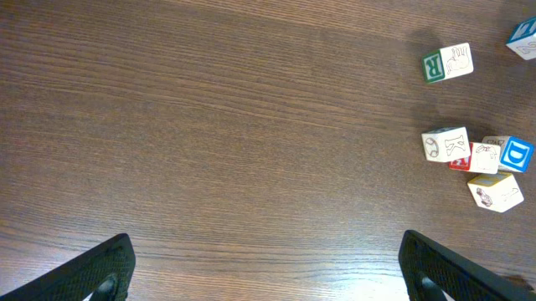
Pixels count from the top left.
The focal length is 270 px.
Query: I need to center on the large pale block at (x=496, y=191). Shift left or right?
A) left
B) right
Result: B
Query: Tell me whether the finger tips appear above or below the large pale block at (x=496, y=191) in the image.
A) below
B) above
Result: A
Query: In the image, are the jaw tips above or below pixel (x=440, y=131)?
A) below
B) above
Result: A
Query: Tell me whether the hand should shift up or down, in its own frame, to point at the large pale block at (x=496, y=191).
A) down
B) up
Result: A
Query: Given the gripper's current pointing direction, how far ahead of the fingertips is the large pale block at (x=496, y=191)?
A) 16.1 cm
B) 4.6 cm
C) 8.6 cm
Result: A
